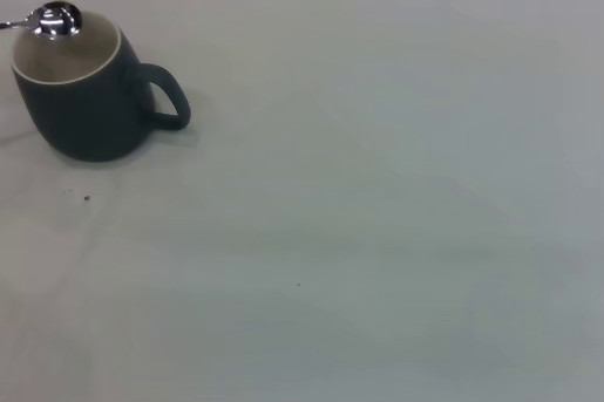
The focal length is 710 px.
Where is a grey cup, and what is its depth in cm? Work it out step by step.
Pixel: (82, 100)
Edges: (29, 114), (140, 62)
Apparent size = √((140 − 29)² + (114 − 62)²) = 123 px
Real size ≈ 9.4 cm
Distance = focal length × real size / apparent size = 710 × 9.4 / 123 = 54.3 cm
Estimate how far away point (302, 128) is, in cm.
60.4
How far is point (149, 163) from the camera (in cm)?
58.7
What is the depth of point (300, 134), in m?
0.600
